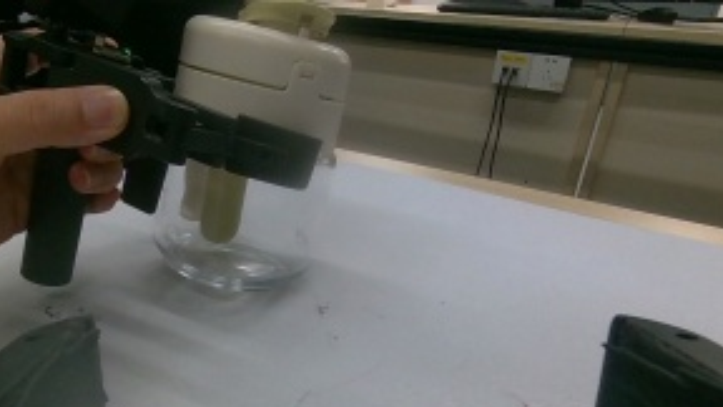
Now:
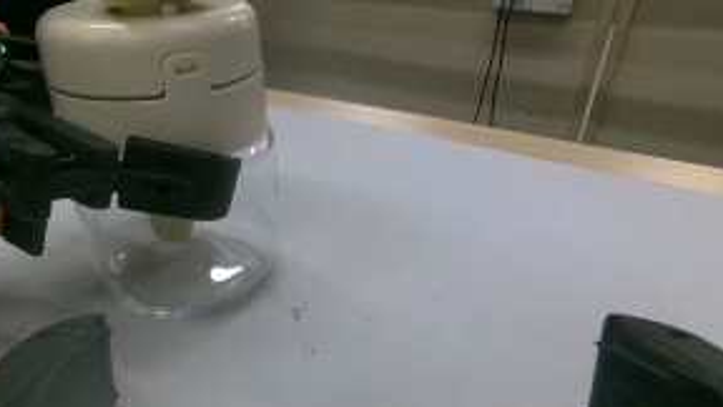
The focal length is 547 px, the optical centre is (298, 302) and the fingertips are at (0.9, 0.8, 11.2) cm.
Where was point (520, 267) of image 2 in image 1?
[517, 285]
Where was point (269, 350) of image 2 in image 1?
[298, 335]
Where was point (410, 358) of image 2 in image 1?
[419, 347]
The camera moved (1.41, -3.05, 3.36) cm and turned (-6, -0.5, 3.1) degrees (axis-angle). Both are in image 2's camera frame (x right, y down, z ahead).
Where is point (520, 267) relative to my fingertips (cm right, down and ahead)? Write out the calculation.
Match in image 1: (517, 285)
Lens distortion: small
Without the rotation = (517, 285) rotated by (6, 0.5, -3.1) degrees = (522, 215)
Shift in y = 215 − 267 = -52 px
Pixels from centre = 215 − 302 = -87 px
Depth = (focal length × move down − pixels from centre × move ahead) / shift = (547 × (-3.05) − (-87) × 3.36) / (-52) = (-1668.35 − (-292.32)) / (-52) = -1376.03 / (-52) = 26.5 cm
Right of the camera = (x − centre x) × depth / focal length = (520 − 298) × 26.5 / 547 = 10.8 cm
Down from the camera = (y − centre y) × depth / focal length = (267 − 302) × 26.5 / 547 = -1.7 cm
From the fingertips = (right, down, depth) − fingertips = (10.8, -1.7, 26.5) − (0.9, 0.8, 11.2) = (9.9, -2.5, 15.3) cm
Is that point where the fingertips would close? no
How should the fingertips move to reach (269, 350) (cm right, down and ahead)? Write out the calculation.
Match in image 1: (298, 335)
Lens distortion: small
Without the rotation = (298, 335) rotated by (6, 0.5, -3.1) degrees = (303, 278)
Shift in y = 278 − 350 = -72 px
Pixels from centre = 278 − 302 = -24 px
Depth = (focal length × move down − pixels from centre × move ahead) / shift = (547 × (-3.05) − (-24) × 3.36) / (-72) = (-1668.35 − (-80.64)) / (-72) = -1587.71 / (-72) = 22.1 cm
Right of the camera = (x − centre x) × depth / focal length = (269 − 298) × 22.1 / 547 = -1.2 cm
Down from the camera = (y − centre y) × depth / focal length = (350 − 302) × 22.1 / 547 = 1.9 cm
From the fingertips = (right, down, depth) − fingertips = (-1.2, 1.9, 22.1) − (0.9, 0.8, 11.2) = (-2.1, 1.1, 10.9) cm
Is that point where the fingertips would close? no
